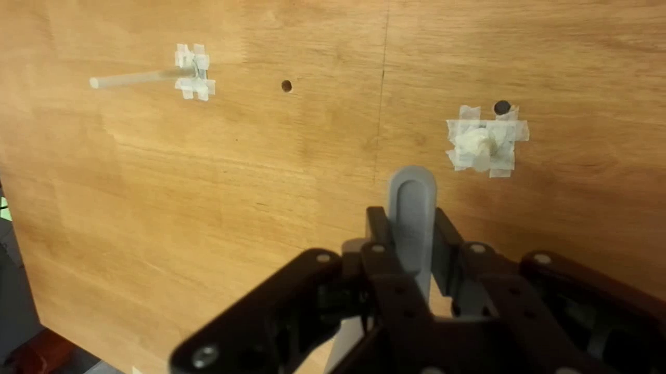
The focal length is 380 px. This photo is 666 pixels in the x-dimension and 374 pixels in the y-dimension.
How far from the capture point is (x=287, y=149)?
0.32 meters

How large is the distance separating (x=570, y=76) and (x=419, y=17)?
0.315 ft

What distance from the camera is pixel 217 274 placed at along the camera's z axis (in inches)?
16.46

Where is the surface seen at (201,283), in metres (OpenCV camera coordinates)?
(-0.152, 0.109, 0.436)

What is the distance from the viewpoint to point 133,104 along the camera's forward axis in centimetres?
39.6

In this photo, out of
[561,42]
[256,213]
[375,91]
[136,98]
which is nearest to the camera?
[561,42]

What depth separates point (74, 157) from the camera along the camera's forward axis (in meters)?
0.48

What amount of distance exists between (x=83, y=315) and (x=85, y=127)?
328 mm

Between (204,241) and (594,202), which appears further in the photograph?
(204,241)

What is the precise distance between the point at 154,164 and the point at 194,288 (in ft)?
0.49

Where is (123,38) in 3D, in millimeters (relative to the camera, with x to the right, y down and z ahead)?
(-206, -147, 373)

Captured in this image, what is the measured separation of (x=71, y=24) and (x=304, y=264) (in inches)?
17.22

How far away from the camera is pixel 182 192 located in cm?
40.3

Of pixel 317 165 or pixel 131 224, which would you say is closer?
pixel 317 165

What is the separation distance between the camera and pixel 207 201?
38.8cm

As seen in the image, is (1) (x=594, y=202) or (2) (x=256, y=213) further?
(2) (x=256, y=213)

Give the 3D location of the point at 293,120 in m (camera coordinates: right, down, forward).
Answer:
(-0.034, -0.056, 0.312)

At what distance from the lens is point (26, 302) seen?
6.003ft

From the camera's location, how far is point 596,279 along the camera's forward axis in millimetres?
110

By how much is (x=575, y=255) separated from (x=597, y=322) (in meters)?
0.16

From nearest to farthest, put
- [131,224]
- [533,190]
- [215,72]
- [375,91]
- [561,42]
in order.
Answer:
[561,42]
[533,190]
[375,91]
[215,72]
[131,224]

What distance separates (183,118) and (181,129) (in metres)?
0.01

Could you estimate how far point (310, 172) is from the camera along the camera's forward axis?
0.32 meters
